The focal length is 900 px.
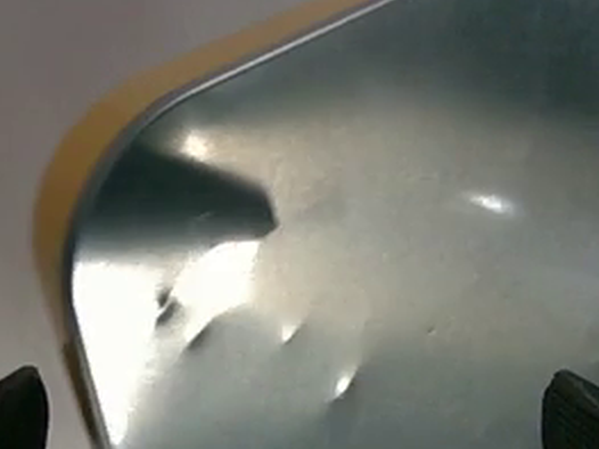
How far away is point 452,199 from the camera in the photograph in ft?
0.621

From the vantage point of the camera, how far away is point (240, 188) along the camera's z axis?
147mm

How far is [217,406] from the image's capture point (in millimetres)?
164

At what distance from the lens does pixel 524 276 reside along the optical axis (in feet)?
0.735

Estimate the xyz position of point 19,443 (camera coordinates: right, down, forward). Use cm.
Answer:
(-4.2, 3.3, 13.2)

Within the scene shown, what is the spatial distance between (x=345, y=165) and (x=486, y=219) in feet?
0.170

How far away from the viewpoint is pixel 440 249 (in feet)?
0.636

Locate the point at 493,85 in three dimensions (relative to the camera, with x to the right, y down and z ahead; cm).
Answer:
(3.9, -2.8, 18.3)

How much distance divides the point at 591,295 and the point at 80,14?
0.522ft

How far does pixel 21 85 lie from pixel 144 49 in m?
0.040

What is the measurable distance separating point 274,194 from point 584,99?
0.301ft

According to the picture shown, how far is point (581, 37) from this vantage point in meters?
0.197

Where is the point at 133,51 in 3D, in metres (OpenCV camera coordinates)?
(-0.046, -0.048, 0.251)

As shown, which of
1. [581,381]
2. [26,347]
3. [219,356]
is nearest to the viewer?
[581,381]

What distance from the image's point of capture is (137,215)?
0.440 feet

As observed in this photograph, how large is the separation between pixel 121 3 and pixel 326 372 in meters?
0.121

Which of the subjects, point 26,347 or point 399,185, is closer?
point 399,185

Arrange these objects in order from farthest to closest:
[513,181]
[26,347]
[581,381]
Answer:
[26,347] > [513,181] > [581,381]

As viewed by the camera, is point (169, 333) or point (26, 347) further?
point (26, 347)

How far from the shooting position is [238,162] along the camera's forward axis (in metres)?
0.145

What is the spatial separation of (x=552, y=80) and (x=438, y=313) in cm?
5.7

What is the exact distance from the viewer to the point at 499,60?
0.181 m

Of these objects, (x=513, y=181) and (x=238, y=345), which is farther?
(x=513, y=181)
